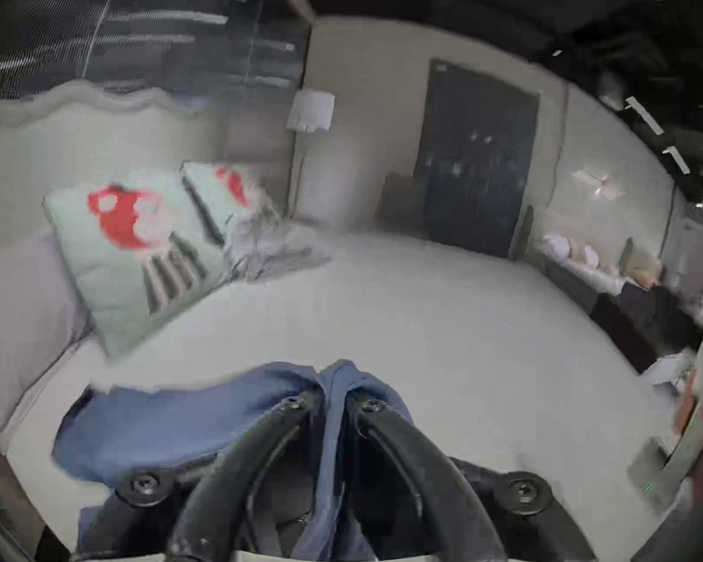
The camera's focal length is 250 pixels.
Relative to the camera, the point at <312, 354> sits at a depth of 45cm.
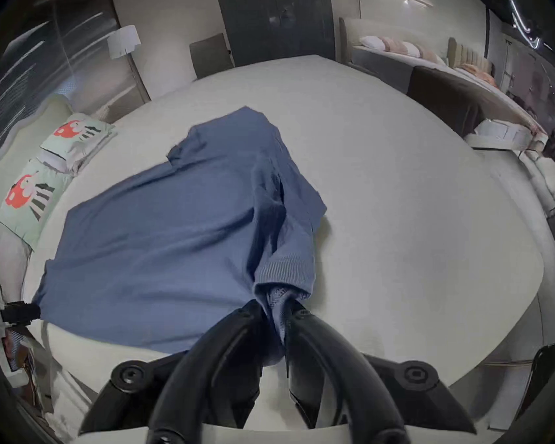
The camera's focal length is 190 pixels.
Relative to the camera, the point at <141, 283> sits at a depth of 17cm.
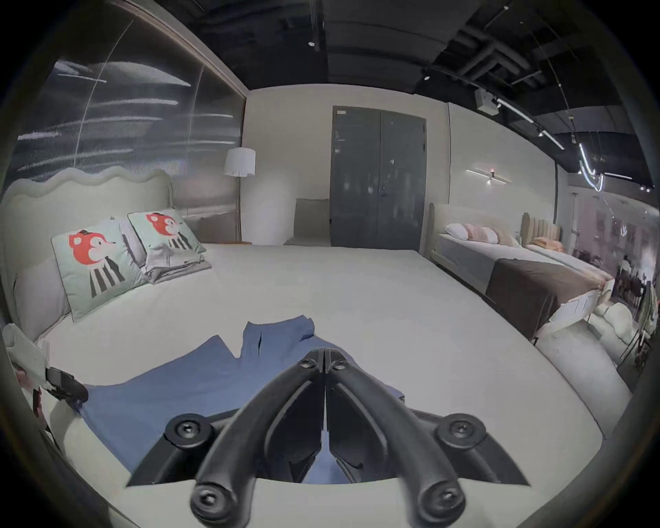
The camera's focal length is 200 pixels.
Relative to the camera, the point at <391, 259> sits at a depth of 109cm.
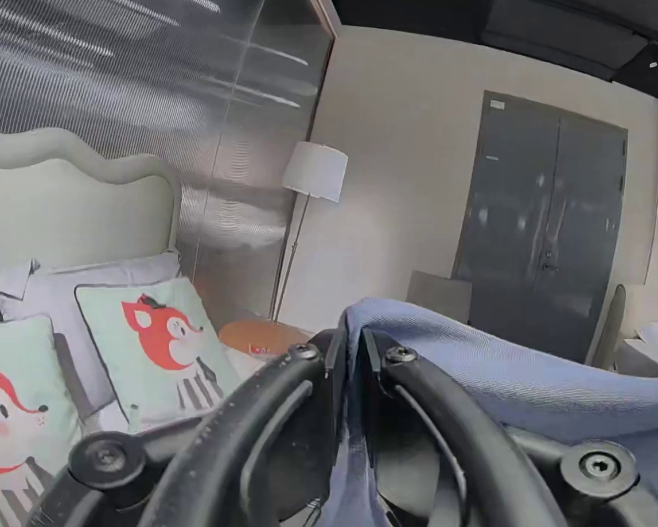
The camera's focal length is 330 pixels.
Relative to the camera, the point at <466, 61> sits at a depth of 220cm.
